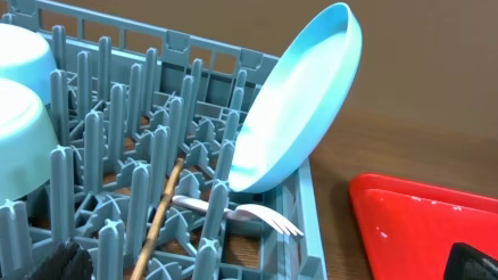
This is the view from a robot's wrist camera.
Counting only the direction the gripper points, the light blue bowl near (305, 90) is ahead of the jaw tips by 10 in.
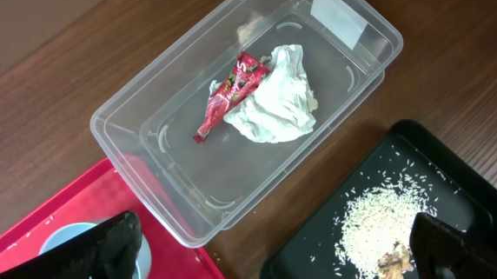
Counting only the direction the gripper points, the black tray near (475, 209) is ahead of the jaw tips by 8 in.
